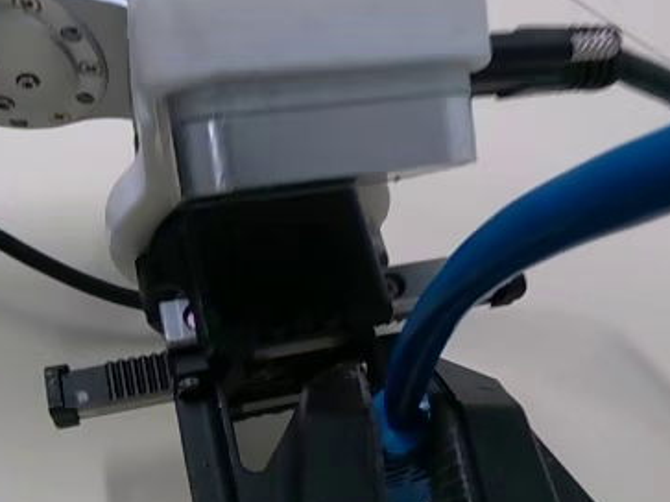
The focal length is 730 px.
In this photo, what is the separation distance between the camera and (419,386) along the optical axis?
0.080m

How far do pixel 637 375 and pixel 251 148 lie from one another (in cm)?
17.0

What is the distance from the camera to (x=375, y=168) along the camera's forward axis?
0.097 meters

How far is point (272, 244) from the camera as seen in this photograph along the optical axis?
139 mm

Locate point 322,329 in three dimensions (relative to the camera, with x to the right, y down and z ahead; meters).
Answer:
(-0.002, 0.015, 0.136)

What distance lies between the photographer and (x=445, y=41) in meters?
0.096

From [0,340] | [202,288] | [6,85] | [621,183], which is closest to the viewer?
[621,183]

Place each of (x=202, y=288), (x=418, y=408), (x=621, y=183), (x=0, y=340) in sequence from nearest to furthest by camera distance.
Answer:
(x=621, y=183) → (x=418, y=408) → (x=202, y=288) → (x=0, y=340)

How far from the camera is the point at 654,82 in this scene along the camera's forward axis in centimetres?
13.3

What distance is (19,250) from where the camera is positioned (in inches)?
8.27

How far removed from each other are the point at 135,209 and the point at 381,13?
69mm

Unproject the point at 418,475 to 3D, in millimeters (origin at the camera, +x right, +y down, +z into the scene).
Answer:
(11, 28, 90)

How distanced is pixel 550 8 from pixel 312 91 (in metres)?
0.421

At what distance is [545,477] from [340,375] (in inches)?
1.08

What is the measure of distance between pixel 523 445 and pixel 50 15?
0.135m

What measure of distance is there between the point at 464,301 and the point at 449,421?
17 millimetres

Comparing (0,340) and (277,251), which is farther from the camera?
(0,340)

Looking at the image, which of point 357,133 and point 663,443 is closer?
point 357,133

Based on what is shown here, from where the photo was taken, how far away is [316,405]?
7.8cm

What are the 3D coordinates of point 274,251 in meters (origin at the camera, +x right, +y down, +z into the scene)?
(-0.012, 0.000, 0.138)

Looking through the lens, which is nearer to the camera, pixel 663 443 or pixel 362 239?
pixel 362 239

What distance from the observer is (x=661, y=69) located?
13.3 cm

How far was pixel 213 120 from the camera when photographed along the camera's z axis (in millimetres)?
92
